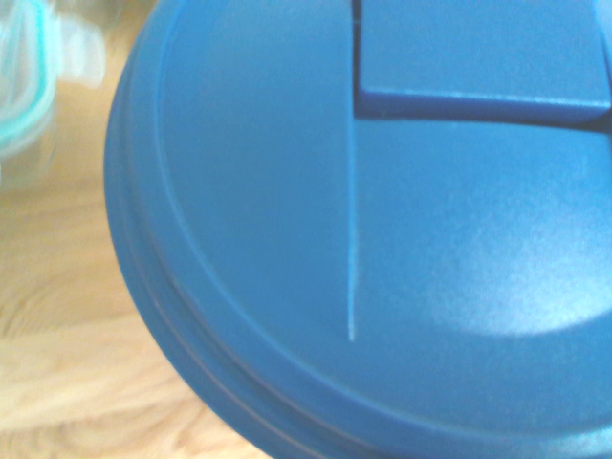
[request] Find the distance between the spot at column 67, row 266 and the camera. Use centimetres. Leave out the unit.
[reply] 33.8
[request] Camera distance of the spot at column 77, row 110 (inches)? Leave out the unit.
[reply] 15.3
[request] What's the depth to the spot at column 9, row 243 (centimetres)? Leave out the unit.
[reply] 34.1
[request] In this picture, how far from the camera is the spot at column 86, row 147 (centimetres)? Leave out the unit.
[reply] 37.7
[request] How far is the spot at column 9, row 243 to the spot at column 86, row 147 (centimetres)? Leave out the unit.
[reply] 7.7
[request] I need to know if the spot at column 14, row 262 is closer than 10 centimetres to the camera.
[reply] no
